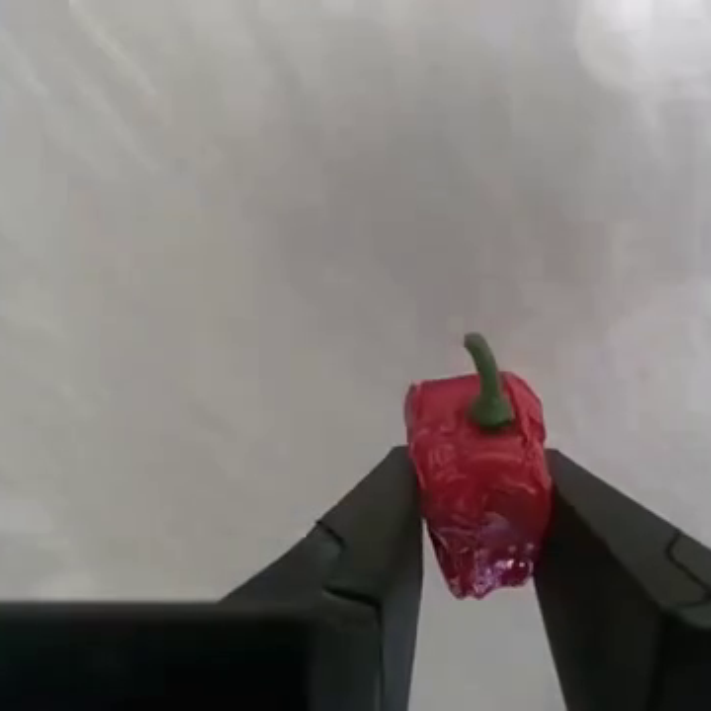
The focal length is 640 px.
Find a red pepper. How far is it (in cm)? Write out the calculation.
Location: (471, 413)
Endpoints: (417, 472), (543, 458)
Size in the image = √((543 − 417)² + (472 − 458)²) = 127 px
Physical size ≈ 1.8 cm
Distance = focal length × physical size / size in the image = 640 × 1.8 / 127 = 9.1 cm
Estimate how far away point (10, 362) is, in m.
0.145
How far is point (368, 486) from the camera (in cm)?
8.7
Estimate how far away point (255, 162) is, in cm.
12.1
